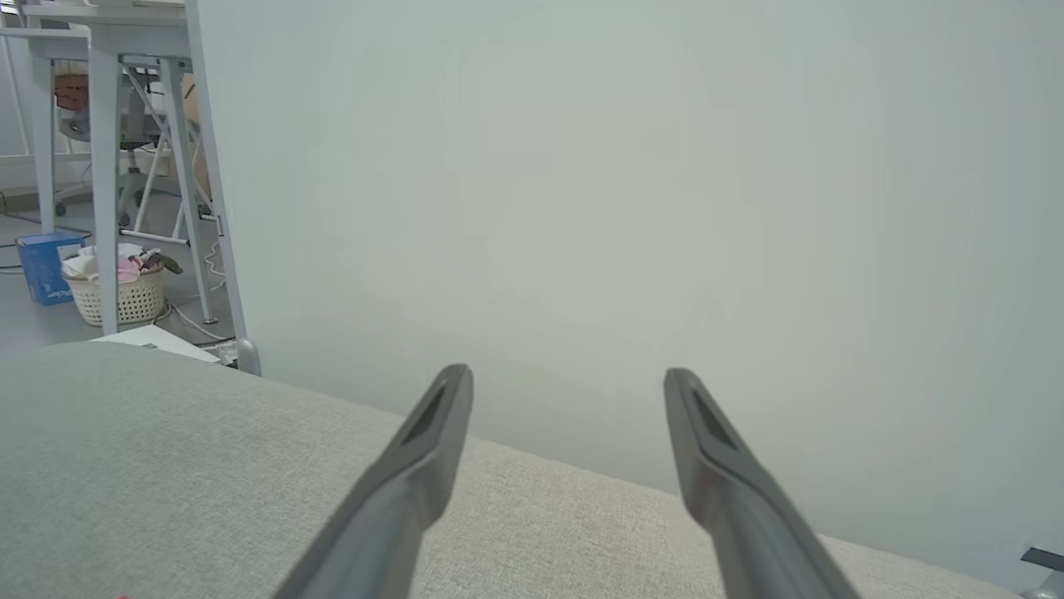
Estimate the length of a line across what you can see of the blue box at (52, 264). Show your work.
True span ≈ 22.2 cm
Endpoints: (49, 234), (58, 303)
Span in pixels = √((58 - 49)² + (303 - 234)²) = 70 px
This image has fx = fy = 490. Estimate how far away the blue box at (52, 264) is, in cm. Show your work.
Depth = focal length × true span / span in pixels = 490 × 22.2 / 70 = 155.4 cm
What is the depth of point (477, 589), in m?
0.30
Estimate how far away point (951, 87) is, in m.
0.39
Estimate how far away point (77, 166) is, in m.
2.78
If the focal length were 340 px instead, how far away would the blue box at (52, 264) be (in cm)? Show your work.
Depth = focal length × true span / span in pixels = 340 × 22.2 / 70 = 107.8 cm
